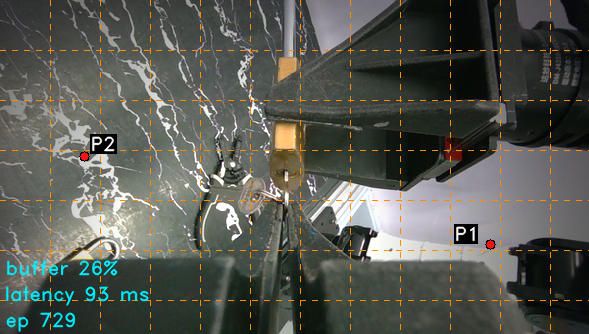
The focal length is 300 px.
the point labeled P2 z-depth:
31.3 cm
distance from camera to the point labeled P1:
67.9 cm
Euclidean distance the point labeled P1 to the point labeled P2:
79.1 cm
